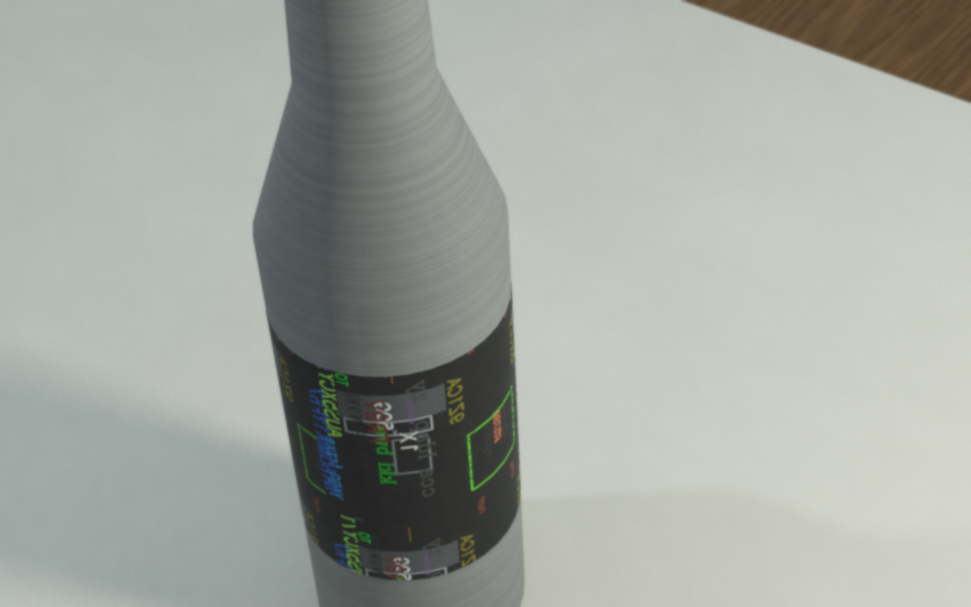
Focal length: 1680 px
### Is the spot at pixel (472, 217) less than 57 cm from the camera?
yep

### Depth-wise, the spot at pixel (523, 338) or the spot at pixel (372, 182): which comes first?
the spot at pixel (372, 182)

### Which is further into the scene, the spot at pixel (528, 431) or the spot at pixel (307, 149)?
the spot at pixel (528, 431)

